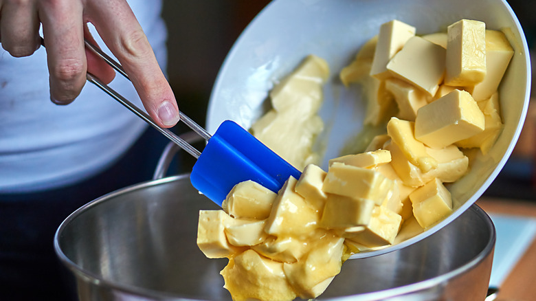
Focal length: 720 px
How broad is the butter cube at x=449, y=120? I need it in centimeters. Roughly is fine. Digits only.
3
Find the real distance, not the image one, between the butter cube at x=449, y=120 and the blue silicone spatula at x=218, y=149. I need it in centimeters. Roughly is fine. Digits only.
17
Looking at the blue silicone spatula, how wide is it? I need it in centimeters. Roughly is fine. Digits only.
6
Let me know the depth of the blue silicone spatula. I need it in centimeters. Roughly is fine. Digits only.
53
